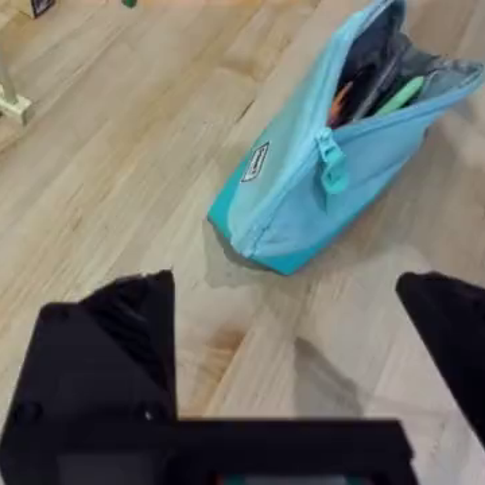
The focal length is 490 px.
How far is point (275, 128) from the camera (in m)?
0.350
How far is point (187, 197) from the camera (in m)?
0.380
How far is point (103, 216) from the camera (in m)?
0.368
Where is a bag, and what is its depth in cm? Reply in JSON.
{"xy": [317, 170], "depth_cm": 29.7}
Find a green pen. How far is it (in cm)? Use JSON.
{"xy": [410, 93], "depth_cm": 37.7}
